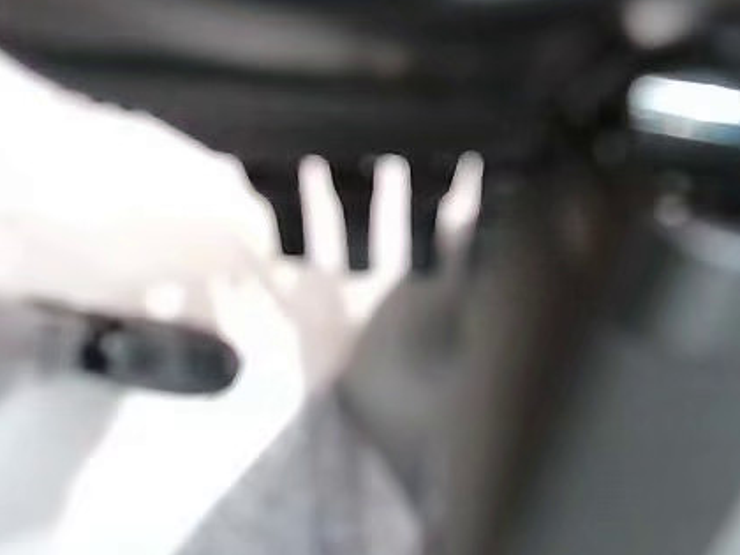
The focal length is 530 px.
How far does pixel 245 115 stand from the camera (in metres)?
0.062

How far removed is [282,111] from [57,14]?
2.1 cm

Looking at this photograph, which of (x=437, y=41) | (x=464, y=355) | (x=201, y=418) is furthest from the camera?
(x=201, y=418)

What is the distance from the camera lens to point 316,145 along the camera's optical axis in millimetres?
69

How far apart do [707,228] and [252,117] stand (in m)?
0.048

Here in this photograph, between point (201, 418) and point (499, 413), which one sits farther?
point (201, 418)

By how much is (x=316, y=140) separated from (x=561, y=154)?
2.9cm

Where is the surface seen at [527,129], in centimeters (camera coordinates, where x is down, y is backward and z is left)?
(-1.7, -6.1, -1.8)

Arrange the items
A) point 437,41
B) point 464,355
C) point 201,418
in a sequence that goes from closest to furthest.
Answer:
point 437,41, point 464,355, point 201,418

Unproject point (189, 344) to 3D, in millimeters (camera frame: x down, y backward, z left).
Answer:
(56, -452, 150)

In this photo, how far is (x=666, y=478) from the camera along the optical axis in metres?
0.055

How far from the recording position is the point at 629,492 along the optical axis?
58 mm

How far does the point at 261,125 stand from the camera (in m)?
0.065

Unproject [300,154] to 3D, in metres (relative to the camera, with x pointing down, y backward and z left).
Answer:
(-0.016, -0.073, 0.009)

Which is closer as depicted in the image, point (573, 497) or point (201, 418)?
point (573, 497)

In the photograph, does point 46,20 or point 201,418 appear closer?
point 46,20

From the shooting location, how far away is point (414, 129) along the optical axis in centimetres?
6.2

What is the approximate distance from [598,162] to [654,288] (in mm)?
16

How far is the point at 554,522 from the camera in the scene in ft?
0.210

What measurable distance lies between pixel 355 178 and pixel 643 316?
11.4 centimetres

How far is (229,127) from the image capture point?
0.219ft

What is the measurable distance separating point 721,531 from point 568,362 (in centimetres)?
2.8

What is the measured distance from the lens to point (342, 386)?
0.498 m
